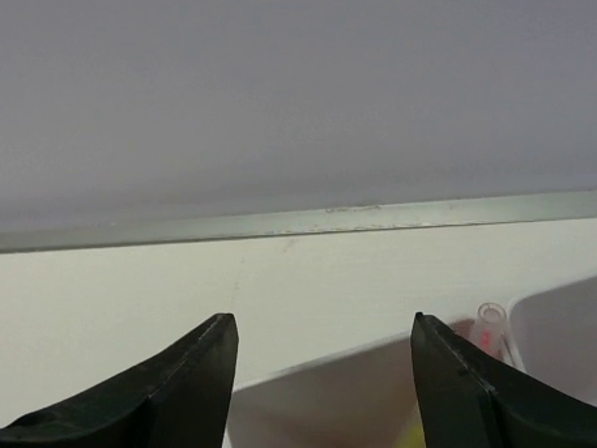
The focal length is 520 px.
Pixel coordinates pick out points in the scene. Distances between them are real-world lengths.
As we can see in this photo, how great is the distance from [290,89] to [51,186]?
260 mm

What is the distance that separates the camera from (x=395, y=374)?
0.573ft

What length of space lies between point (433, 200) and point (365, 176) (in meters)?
0.051

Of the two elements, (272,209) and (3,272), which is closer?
(272,209)

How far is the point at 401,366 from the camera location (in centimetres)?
17.1

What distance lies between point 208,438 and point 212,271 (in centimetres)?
27.6

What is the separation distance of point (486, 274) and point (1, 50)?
31.8 centimetres

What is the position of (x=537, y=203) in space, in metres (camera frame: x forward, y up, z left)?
(0.329, 0.014, -0.156)

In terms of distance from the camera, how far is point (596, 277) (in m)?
0.148

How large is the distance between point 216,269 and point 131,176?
106 millimetres

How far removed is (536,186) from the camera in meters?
0.336

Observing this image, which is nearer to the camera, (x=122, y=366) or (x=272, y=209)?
(x=122, y=366)

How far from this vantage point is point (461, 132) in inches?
12.22

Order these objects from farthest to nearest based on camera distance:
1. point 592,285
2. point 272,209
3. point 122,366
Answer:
point 272,209, point 122,366, point 592,285

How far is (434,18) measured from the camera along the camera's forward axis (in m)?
0.247

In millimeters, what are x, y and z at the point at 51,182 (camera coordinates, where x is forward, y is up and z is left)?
(446, 35, 209)

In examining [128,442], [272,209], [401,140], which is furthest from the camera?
[272,209]

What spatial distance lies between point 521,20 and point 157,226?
325 mm

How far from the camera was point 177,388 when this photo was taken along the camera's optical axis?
94 millimetres

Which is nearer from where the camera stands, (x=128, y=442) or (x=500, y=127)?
(x=128, y=442)

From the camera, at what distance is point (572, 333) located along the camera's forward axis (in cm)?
16.6

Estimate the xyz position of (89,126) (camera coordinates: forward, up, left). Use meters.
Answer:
(0.368, 0.068, 0.146)

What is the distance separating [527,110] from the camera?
286 mm
